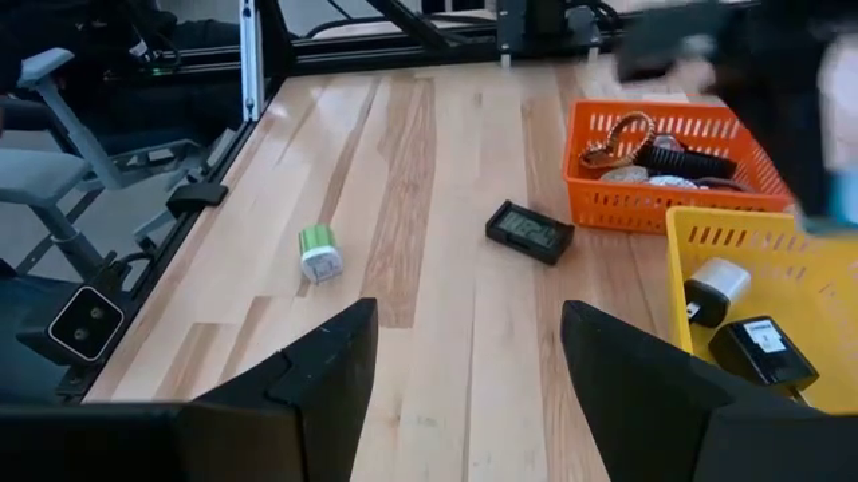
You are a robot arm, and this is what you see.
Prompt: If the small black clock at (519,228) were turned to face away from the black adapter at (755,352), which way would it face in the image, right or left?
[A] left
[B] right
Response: [A] left

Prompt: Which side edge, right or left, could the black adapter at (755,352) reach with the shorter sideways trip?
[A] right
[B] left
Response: [A] right

